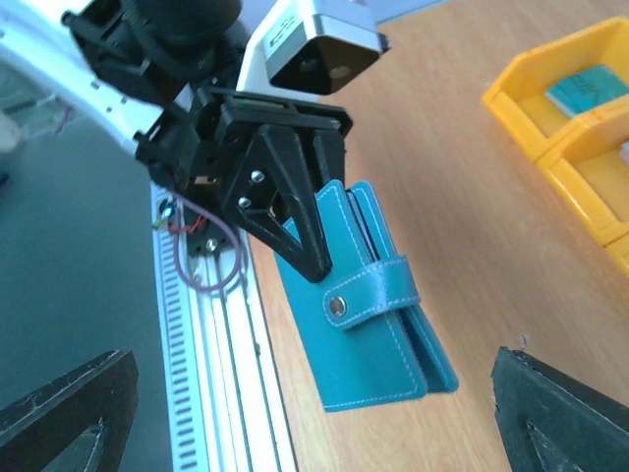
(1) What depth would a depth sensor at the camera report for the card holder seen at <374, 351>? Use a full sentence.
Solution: From the viewpoint of this photo, the card holder seen at <374, 351> is 6.7in away.
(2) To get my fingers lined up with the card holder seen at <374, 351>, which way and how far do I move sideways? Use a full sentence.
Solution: The side-to-side move that centers the gripper on the card holder seen at <374, 351> is 1.0in right.
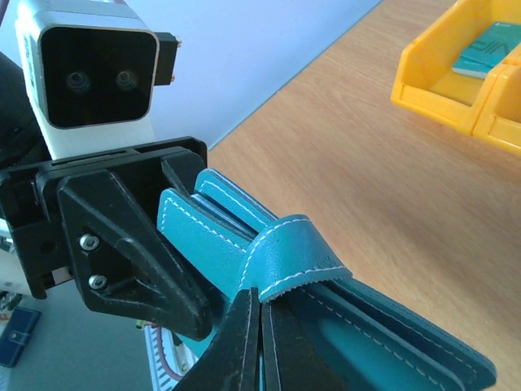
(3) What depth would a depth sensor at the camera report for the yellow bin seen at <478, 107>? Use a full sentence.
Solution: From the viewpoint of this photo, the yellow bin seen at <478, 107> is 13.0in away.
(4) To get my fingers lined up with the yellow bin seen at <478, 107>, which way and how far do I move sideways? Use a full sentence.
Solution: The side-to-side move that centers the gripper on the yellow bin seen at <478, 107> is 8.9in right.
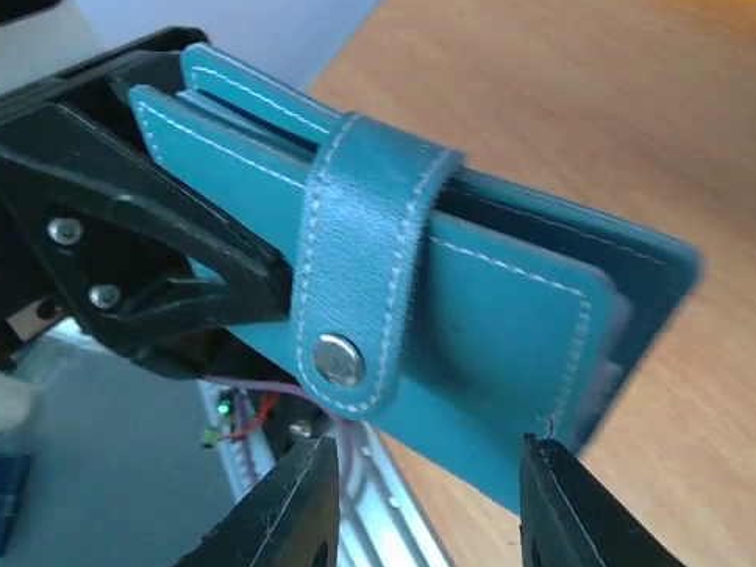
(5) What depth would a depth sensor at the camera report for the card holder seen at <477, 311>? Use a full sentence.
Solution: From the viewpoint of this photo, the card holder seen at <477, 311> is 3.9in away.
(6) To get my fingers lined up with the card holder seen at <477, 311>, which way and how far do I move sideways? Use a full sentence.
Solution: The side-to-side move that centers the gripper on the card holder seen at <477, 311> is 0.3in right.
